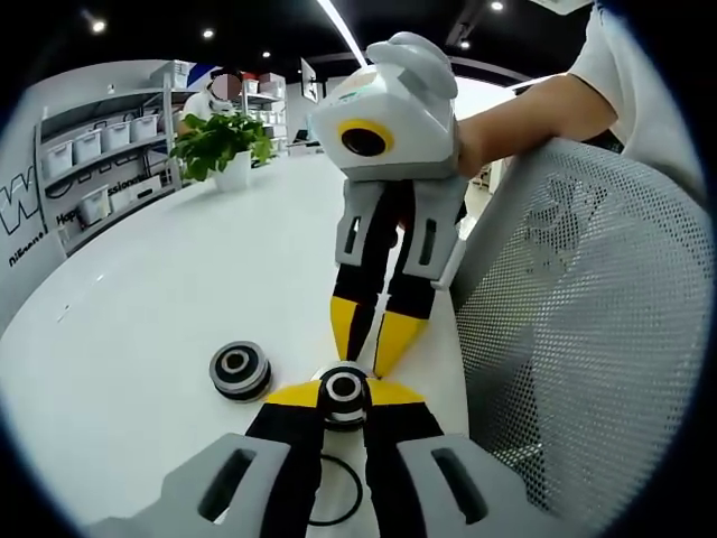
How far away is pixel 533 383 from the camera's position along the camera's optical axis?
0.370ft

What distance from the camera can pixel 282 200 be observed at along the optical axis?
52.6 centimetres

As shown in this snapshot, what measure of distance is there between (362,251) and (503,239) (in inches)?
5.93

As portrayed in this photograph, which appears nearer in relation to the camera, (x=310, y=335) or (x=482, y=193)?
(x=310, y=335)

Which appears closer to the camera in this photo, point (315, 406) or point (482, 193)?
point (315, 406)

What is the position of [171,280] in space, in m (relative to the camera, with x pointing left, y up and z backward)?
(0.241, -0.010, -0.248)

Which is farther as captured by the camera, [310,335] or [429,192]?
[310,335]

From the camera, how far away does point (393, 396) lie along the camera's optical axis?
0.09 metres

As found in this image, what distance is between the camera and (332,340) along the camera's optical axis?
0.584 feet

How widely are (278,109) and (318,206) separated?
475.5 cm

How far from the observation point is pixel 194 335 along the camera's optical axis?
0.17m

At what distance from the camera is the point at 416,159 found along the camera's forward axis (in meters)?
0.10

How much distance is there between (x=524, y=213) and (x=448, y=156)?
142mm

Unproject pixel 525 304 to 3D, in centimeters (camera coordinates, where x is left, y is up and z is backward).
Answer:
(-13.8, -2.5, -15.2)

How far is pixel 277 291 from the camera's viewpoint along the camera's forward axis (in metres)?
0.23

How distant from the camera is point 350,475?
0.09 m

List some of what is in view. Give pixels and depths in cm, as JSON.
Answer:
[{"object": "wheel", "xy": [343, 387], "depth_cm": 12.4}]

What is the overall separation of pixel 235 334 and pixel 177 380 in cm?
6.7
